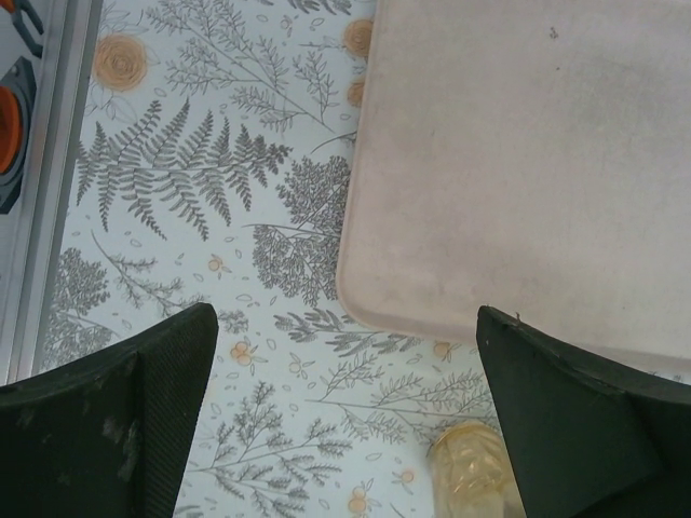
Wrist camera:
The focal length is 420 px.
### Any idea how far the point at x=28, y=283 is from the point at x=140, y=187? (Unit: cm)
11.8 centimeters.

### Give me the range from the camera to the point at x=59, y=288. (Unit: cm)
30.6 centimeters.

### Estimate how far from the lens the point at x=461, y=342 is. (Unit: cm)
30.7 centimeters.

